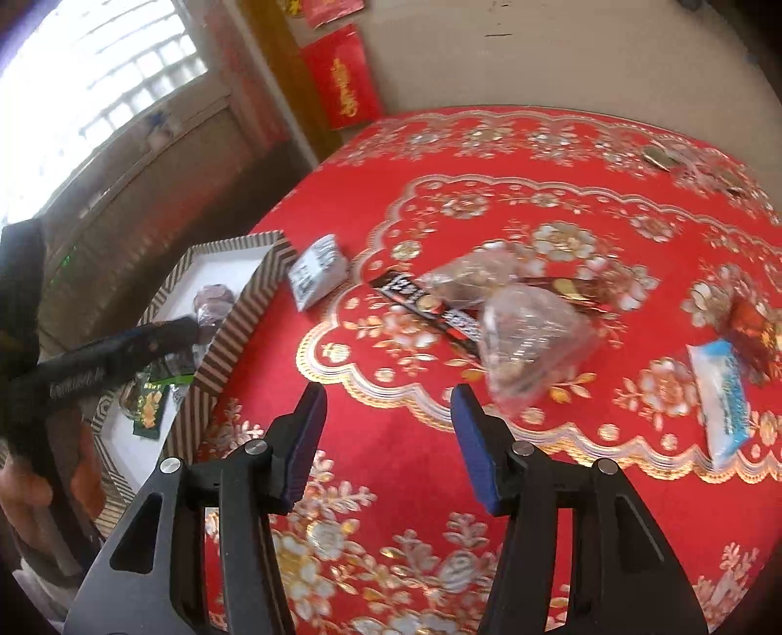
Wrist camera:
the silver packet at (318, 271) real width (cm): 6
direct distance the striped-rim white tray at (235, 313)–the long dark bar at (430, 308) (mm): 172
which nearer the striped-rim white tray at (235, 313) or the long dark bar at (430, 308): long dark bar
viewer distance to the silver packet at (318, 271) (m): 0.26
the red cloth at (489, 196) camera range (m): 0.28
